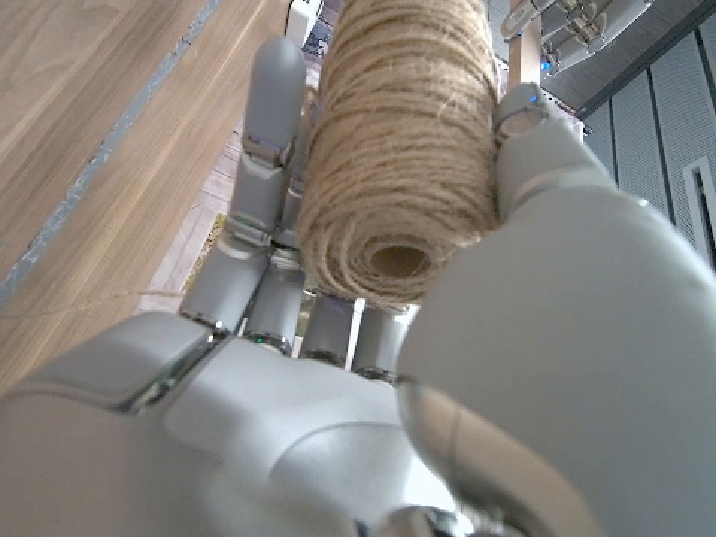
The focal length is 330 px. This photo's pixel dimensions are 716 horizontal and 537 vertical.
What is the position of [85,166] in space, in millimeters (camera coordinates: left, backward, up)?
(234, -282, 81)

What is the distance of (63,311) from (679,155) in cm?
209.7

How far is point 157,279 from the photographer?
1.706 ft

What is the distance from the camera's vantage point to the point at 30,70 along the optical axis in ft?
0.673

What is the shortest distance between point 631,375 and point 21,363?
0.420 meters

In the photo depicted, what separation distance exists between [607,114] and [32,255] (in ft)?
8.318

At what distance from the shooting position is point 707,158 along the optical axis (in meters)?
1.361

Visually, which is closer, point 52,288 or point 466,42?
point 466,42

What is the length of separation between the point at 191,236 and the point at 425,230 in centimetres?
56.4

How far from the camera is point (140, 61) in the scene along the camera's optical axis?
0.306m

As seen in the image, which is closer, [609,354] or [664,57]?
[609,354]

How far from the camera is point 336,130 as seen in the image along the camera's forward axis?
9.1 centimetres

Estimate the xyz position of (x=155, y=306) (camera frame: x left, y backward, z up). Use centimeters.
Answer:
(31.4, -50.7, -5.5)

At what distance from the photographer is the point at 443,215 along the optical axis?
3.20 inches

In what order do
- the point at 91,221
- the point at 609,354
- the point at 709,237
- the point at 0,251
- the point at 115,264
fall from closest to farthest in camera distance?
1. the point at 609,354
2. the point at 0,251
3. the point at 91,221
4. the point at 115,264
5. the point at 709,237

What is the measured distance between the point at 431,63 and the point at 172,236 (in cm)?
54.9

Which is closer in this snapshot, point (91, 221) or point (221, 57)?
point (91, 221)

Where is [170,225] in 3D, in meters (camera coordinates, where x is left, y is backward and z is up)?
(0.292, -0.513, 0.061)

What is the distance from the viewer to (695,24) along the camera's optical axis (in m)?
1.607

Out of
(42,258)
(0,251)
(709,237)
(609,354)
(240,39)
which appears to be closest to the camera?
(609,354)

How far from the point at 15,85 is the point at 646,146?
220.7cm

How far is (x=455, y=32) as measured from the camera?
0.304 ft

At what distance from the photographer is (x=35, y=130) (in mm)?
222
